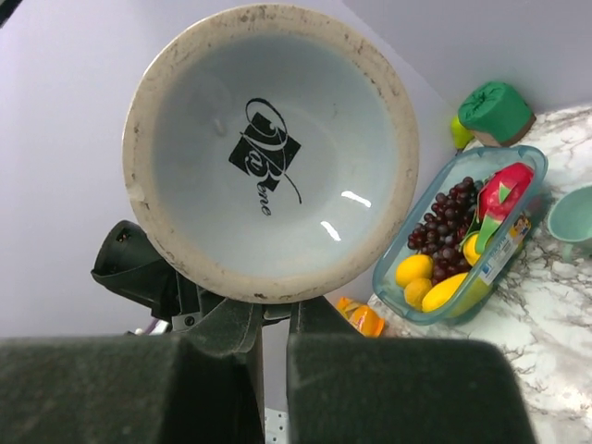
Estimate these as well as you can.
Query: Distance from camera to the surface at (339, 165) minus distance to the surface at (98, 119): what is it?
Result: My estimate is -58.3 cm.
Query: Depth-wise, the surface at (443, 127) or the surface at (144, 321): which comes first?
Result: It's the surface at (144, 321).
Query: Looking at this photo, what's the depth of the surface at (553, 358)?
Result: About 47.9 cm from the camera.
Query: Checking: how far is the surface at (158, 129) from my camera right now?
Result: Roughly 8.8 cm.
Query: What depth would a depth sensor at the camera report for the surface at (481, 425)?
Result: 2.9 cm from the camera.
